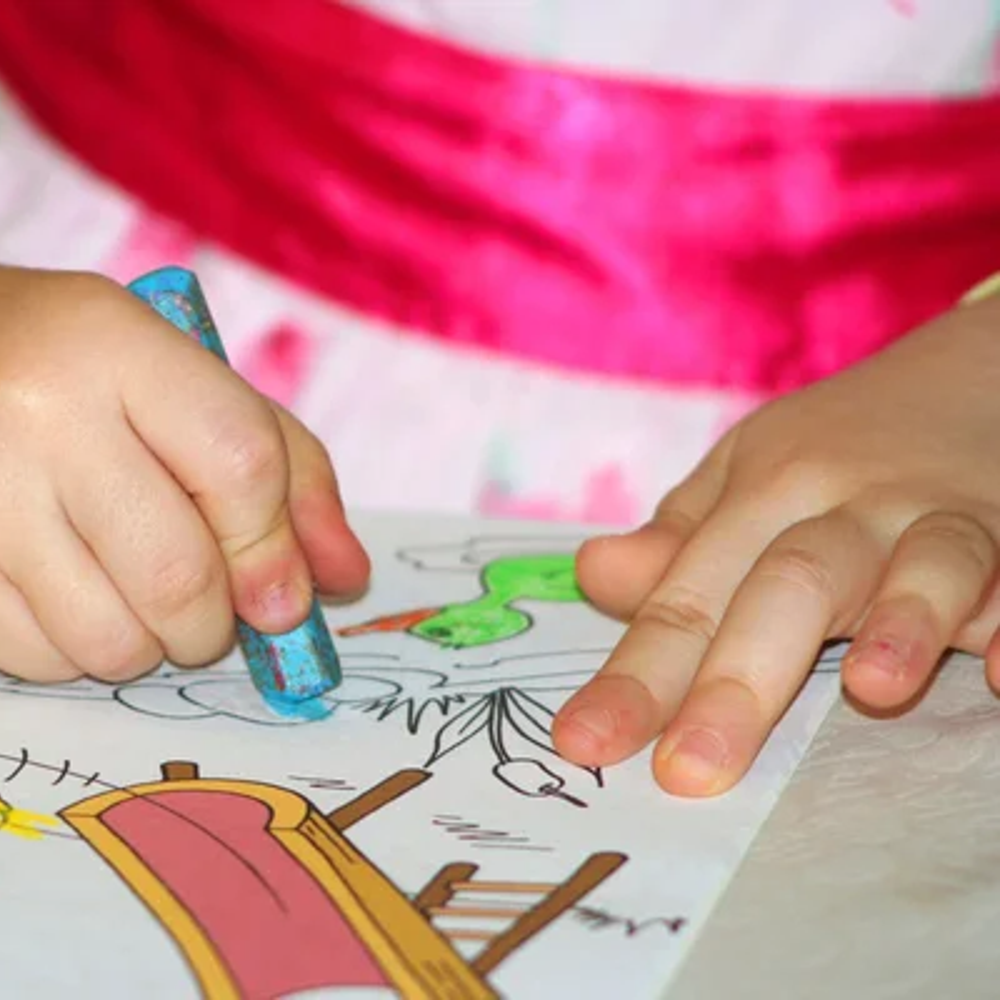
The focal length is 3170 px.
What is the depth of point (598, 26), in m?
0.480
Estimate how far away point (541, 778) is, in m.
0.387
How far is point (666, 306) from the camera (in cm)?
48.7
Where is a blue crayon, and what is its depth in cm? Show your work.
Location: (311, 638)
Opposite edges: (166, 268), (311, 713)
Apparent span = √((311 - 166)² + (713 - 268)²) = 468 px
True span ≈ 6.0 cm
Depth = focal length · true span / apparent span = 3170 · 6.0 / 468 = 40.6 cm
